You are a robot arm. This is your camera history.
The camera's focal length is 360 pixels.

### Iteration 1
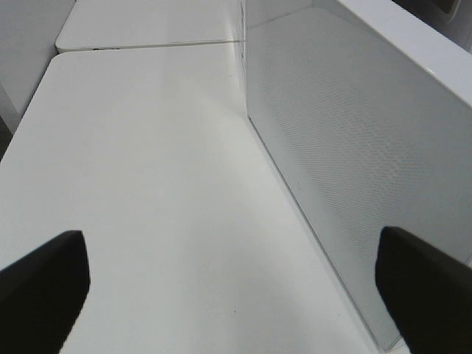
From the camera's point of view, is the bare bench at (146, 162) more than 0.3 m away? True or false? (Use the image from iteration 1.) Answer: True.

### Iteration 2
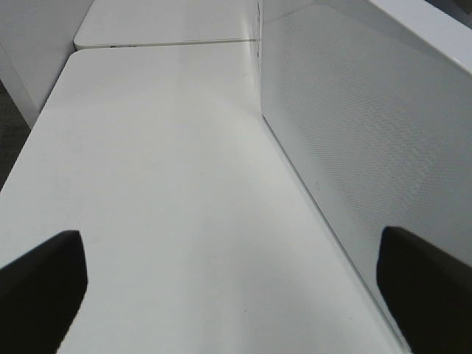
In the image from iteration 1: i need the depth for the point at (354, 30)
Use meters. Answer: 0.24 m, roughly.

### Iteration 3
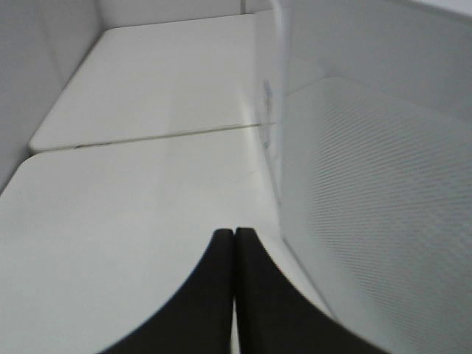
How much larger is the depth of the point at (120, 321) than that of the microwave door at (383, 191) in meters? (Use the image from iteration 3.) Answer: By about 0.13 m.
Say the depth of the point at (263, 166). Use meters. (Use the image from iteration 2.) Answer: It's about 0.48 m away.
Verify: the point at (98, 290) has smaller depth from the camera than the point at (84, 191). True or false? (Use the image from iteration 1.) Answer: True.
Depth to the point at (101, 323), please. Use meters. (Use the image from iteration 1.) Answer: 0.35 m or so.
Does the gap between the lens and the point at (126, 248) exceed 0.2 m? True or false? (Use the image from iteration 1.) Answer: True.
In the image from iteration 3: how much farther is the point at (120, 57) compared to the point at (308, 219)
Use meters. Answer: Roughly 0.51 m farther from the camera.
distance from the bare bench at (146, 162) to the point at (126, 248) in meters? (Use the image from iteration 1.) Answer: About 0.13 m, straight-line.
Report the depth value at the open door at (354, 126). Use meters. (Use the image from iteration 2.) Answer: Somewhere near 0.30 m.
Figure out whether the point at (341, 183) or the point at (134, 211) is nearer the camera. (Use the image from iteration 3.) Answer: The point at (341, 183) is closer to the camera.
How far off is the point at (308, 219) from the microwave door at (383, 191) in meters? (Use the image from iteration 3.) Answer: Close to 0.11 m.
